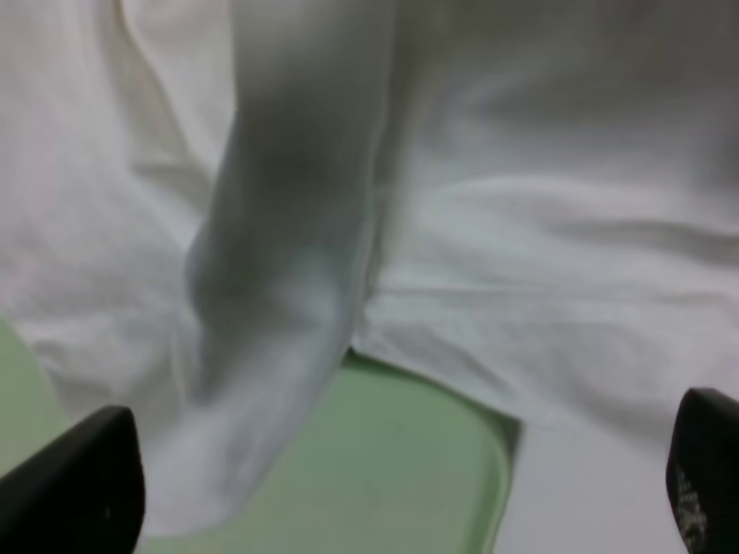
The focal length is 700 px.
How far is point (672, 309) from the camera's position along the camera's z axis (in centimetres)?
17.8

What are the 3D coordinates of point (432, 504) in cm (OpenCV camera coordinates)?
(1.8, 7.0, 22.0)

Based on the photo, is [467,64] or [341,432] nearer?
[467,64]

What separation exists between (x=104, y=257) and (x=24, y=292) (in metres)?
0.029

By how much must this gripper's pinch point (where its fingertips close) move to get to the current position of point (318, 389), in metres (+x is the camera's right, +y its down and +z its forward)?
(-0.016, -0.007, 0.026)

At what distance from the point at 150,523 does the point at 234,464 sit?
28 millimetres

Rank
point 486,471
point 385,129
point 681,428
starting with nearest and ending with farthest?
point 681,428 → point 385,129 → point 486,471

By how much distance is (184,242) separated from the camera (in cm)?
19.2

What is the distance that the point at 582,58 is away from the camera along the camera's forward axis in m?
0.149

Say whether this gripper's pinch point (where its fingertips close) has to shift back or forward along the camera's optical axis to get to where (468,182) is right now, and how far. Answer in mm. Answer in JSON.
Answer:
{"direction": "forward", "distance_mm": 46}

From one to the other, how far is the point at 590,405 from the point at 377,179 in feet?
0.289

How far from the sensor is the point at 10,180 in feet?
0.621

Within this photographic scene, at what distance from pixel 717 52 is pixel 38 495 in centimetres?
14.7

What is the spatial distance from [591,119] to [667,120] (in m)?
0.016

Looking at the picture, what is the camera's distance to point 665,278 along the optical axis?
0.175 metres

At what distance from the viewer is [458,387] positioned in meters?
0.196

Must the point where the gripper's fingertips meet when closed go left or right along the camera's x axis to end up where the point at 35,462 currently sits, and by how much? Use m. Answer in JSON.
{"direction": "left", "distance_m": 0.052}

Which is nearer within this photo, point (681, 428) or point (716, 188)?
point (681, 428)

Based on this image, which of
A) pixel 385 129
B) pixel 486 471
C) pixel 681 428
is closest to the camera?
pixel 681 428

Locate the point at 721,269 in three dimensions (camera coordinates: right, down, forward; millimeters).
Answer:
(83, -3, 171)

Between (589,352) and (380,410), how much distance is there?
6.2 cm

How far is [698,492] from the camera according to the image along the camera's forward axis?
11.1 centimetres

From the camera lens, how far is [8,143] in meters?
0.184

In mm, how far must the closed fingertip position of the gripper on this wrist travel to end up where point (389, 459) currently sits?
94

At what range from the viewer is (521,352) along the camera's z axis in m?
0.190

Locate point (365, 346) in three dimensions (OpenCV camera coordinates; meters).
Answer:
(-0.003, 0.018, 0.195)

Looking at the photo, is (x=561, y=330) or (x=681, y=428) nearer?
(x=681, y=428)
